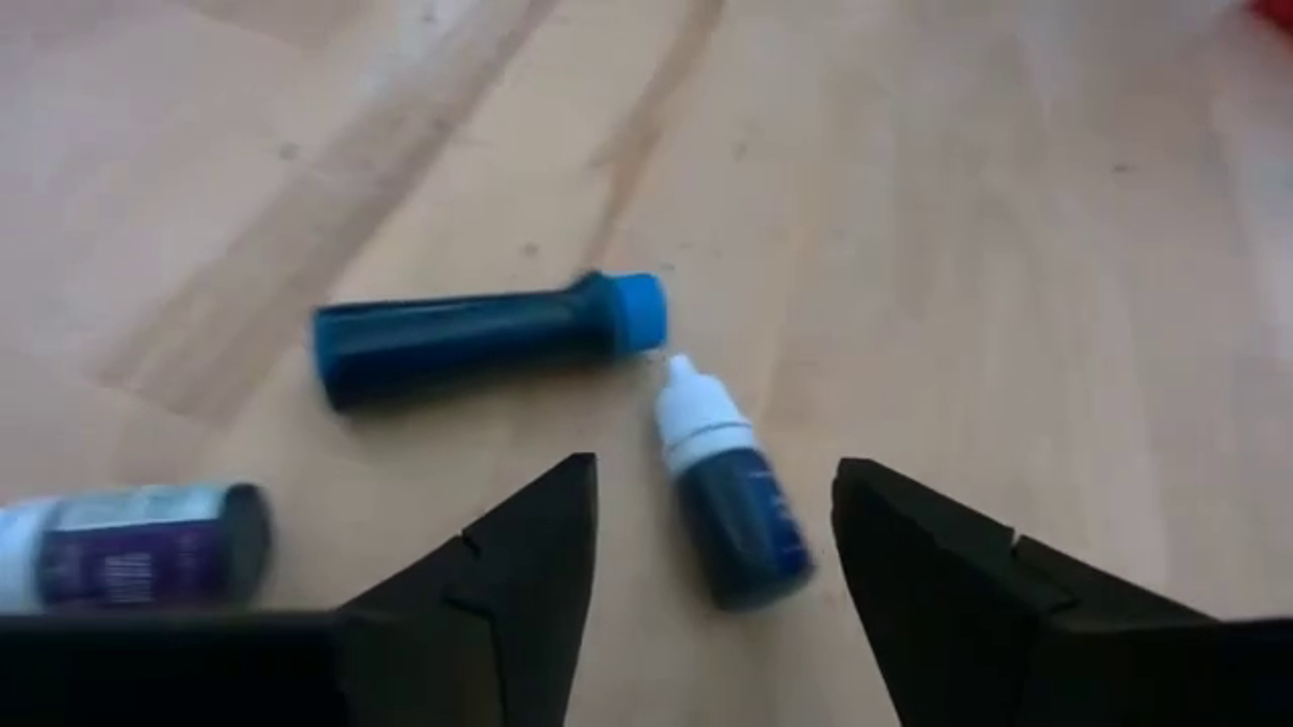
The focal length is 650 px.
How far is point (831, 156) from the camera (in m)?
0.202
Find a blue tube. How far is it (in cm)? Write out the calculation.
Pixel: (485, 332)
Opposite edges: (316, 360), (664, 311)
Size in the image = sqrt((664 - 316)^2 + (360 - 311)^2) = 351 px
True size: about 6.7 cm
Distance from the camera = focal length * true size / size in the image = 650 * 6.7 / 351 = 12.4 cm
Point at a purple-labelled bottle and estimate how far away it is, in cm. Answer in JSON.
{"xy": [132, 546], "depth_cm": 9.3}
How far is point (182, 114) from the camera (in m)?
0.160
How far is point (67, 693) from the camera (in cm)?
3.6
